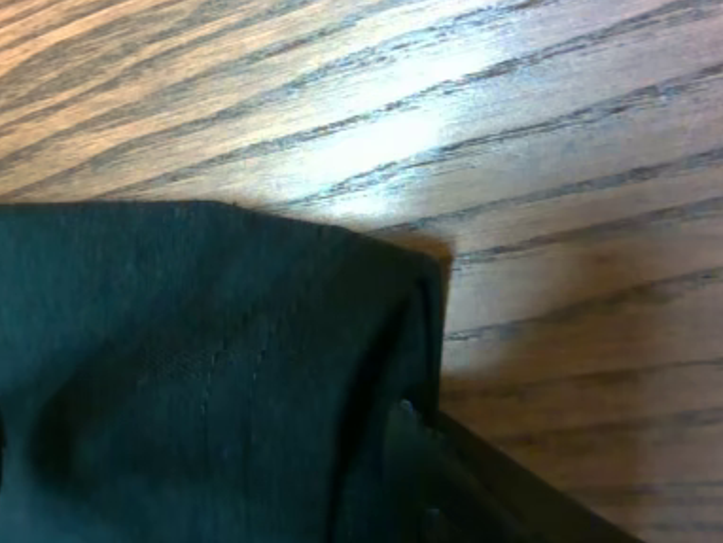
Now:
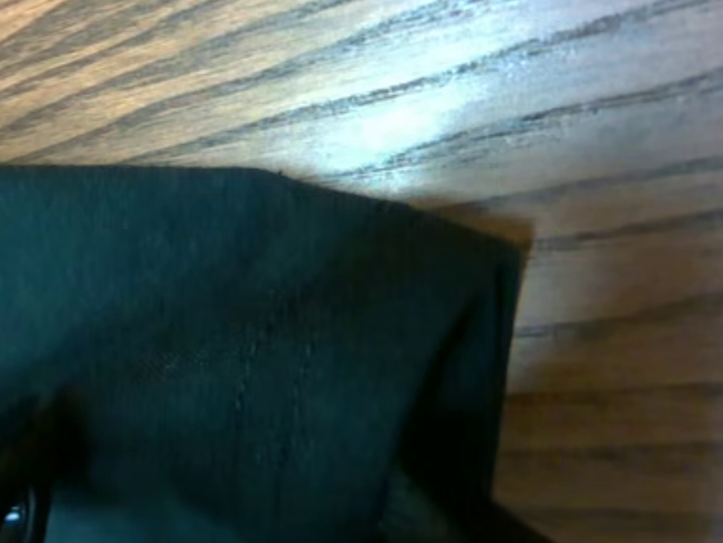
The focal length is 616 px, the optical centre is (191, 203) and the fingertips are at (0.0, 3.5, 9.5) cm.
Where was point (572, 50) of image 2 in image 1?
[480, 89]
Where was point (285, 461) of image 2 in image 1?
[248, 457]
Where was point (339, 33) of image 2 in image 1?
[283, 77]
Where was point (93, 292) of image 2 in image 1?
[71, 317]
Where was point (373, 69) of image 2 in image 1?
[313, 108]
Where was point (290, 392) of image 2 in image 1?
[246, 396]
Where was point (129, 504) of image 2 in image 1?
[113, 510]
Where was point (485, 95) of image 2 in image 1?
[410, 129]
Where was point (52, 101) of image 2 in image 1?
[29, 143]
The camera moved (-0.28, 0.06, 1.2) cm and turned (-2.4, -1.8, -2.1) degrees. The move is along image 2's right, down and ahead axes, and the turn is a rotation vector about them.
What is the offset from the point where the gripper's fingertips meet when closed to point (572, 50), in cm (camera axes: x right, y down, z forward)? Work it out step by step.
Match in image 1: (480, 89)
Lens distortion: small
Corrected for the turn = (480, 89) rotated by (2.4, 1.8, 2.1) degrees = (511, 71)
Parallax in x = 511 - 572 = -61 px
Pixels from centre = 511 - 191 = 320 px
Depth = (focal length * move right - pixels from centre * move ahead) / parallax = (616 * (-0.28) - 320 * 1.2) / (-61) = (-172.48 - 384) / (-61) = -556.48 / (-61) = 9.1 cm
Right of the camera = (x - centre x) * depth / focal length = (572 - 191) * 9.1 / 616 = 5.6 cm
Down from the camera = (y - centre y) * depth / focal length = (50 - 203) * 9.1 / 616 = -2.3 cm
From the fingertips = (right, down, depth) - fingertips = (5.6, -2.3, 9.1) - (0.0, 3.5, 9.5) = (5.6, -5.8, -0.4) cm
Between the fingers? no
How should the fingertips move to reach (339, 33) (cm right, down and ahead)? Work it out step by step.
Match in image 1: (283, 77)
Lens distortion: small
Corrected for the turn = (283, 77) rotated by (2.4, 1.8, 2.1) degrees = (309, 53)
Parallax in x = 309 - 339 = -30 px
Pixels from centre = 309 - 191 = 118 px
Depth = (focal length * move right - pixels from centre * move ahead) / parallax = (616 * (-0.28) - 118 * 1.2) / (-30) = (-172.48 - 141.6) / (-30) = -314.08 / (-30) = 10.5 cm
Right of the camera = (x - centre x) * depth / focal length = (339 - 191) * 10.5 / 616 = 2.5 cm
Down from the camera = (y - centre y) * depth / focal length = (33 - 203) * 10.5 / 616 = -2.9 cm
From the fingertips = (right, down, depth) - fingertips = (2.5, -2.9, 10.5) - (0.0, 3.5, 9.5) = (2.5, -6.4, 1.0) cm
Between the fingers? no
